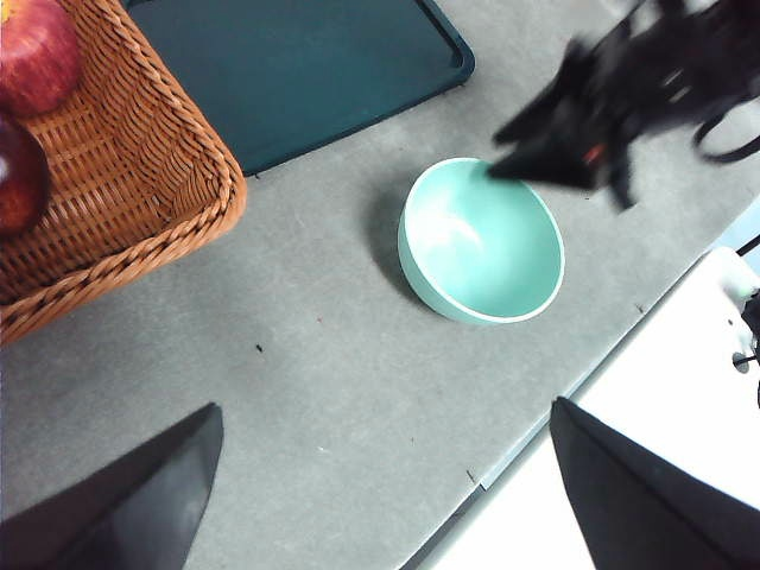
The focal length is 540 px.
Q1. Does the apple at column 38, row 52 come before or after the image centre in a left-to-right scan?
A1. before

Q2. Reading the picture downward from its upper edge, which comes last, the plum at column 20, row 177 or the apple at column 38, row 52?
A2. the plum

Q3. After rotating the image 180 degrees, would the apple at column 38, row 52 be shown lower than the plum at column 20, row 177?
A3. yes

